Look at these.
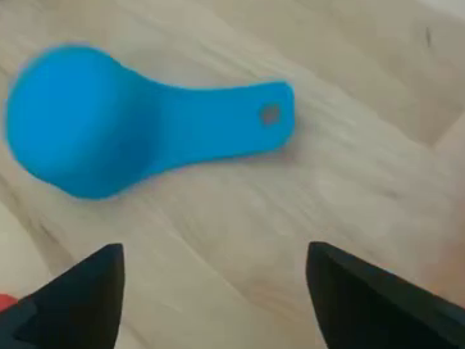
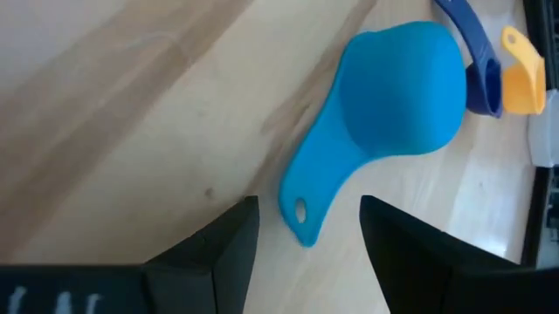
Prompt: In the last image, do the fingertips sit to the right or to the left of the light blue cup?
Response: left

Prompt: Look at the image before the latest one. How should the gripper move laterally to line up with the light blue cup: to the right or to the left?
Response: left

